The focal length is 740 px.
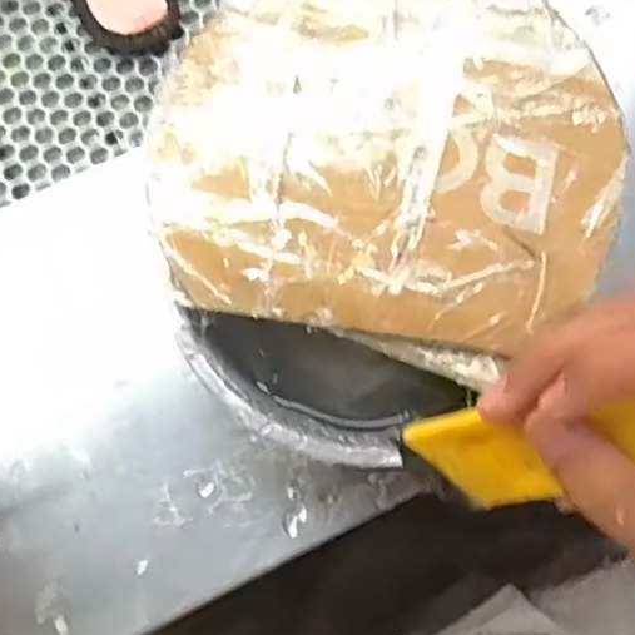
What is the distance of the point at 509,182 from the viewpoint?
35.2 cm

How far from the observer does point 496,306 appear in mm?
337

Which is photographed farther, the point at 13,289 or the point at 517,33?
the point at 13,289

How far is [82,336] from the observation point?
41.2 cm

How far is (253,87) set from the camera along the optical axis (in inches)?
14.26

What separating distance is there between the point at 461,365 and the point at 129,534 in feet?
0.619

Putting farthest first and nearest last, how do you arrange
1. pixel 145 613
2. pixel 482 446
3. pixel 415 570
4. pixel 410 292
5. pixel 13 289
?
1. pixel 415 570
2. pixel 13 289
3. pixel 145 613
4. pixel 410 292
5. pixel 482 446

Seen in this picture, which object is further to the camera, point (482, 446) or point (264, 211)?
point (264, 211)

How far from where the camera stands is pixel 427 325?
33.6 centimetres

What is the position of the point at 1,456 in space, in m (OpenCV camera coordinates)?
(-0.167, 0.073, 0.393)

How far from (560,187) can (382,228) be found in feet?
0.281

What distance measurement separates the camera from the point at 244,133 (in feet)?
1.167

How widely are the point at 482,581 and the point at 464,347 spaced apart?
225 millimetres

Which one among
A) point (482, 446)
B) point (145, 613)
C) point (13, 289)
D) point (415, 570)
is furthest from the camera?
point (415, 570)

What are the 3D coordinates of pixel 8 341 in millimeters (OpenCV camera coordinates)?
(-174, 13, 417)

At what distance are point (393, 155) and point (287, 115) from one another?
0.182ft

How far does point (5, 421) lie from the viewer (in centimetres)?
39.9

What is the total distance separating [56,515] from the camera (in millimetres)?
385

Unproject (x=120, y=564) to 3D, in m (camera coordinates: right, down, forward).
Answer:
(-0.099, 0.124, 0.379)

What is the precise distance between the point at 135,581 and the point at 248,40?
0.277 m

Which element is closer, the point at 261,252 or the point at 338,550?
the point at 261,252

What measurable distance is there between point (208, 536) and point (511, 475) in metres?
0.186

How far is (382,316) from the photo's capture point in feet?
1.114
